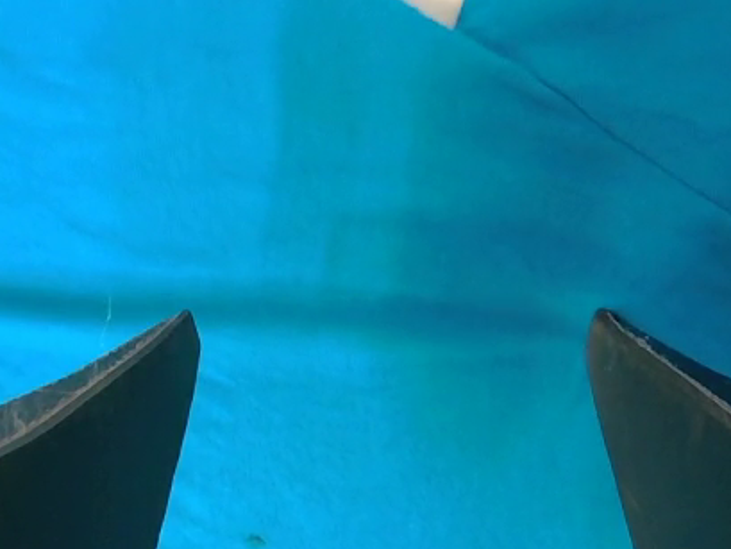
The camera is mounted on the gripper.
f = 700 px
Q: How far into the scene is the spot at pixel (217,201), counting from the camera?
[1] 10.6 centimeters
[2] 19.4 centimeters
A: [2]
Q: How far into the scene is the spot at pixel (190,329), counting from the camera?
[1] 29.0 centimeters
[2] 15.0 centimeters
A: [2]
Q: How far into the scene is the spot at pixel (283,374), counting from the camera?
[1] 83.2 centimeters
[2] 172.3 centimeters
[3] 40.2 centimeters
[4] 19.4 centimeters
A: [4]
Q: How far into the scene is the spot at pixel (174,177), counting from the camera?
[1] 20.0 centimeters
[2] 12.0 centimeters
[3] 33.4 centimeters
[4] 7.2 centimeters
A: [1]
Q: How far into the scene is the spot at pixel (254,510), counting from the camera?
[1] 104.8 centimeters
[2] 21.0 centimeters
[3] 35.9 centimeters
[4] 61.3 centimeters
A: [2]
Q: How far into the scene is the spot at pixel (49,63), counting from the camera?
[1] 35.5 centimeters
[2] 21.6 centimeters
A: [2]
